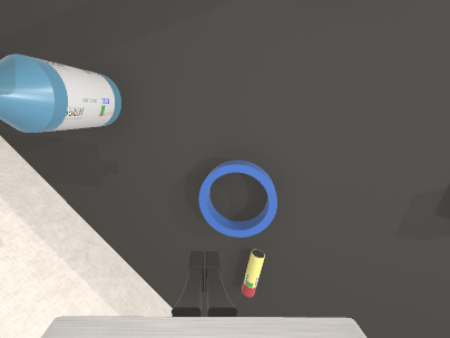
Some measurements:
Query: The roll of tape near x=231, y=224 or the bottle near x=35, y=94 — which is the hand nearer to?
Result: It would be the roll of tape.
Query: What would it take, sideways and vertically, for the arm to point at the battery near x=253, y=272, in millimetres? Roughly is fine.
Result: The offset is 65 millimetres to the right and 112 millimetres down.
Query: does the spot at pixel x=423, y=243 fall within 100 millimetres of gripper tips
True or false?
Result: False.
